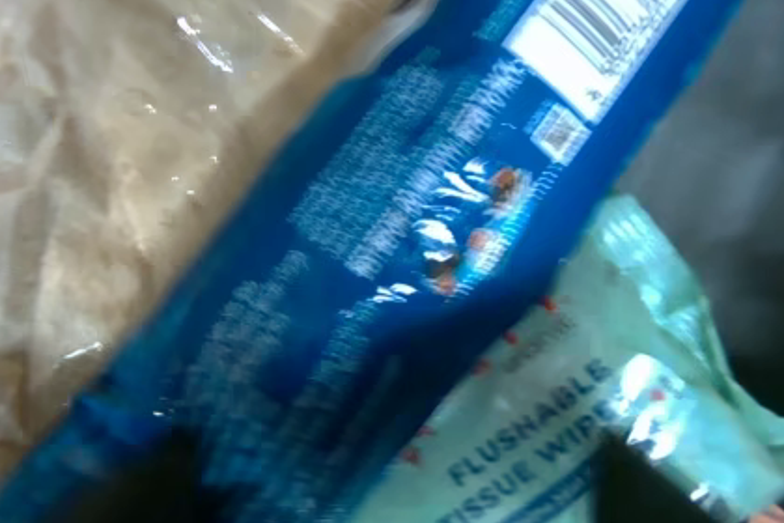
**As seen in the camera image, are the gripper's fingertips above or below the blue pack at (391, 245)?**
Below.

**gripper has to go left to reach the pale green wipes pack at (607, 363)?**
Nope.

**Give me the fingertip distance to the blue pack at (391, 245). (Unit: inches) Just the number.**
1.5

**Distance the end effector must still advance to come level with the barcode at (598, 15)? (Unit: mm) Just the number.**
17

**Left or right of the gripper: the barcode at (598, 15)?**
right

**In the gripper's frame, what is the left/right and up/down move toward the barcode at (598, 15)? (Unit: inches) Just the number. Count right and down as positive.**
[1.2, -2.5]

